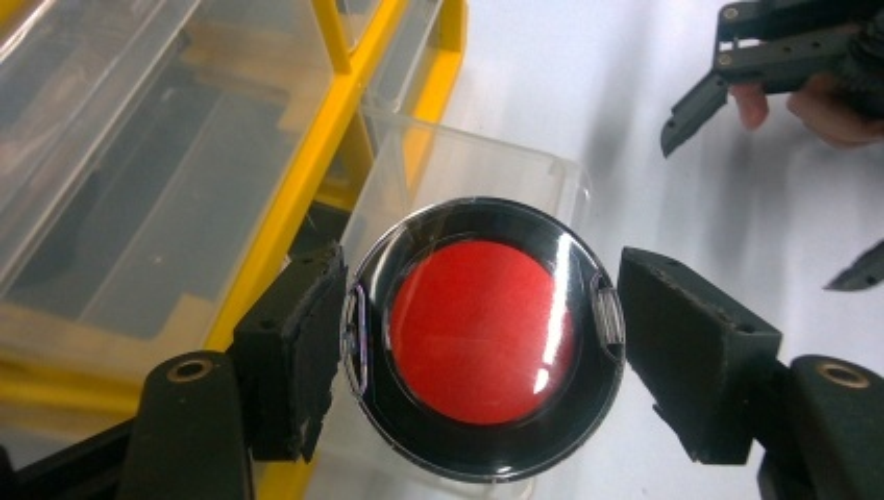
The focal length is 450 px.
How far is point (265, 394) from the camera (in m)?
0.067
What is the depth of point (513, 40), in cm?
33.7
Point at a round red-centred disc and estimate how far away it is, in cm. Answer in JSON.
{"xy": [480, 317], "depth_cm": 8.4}
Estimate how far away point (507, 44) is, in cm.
33.6
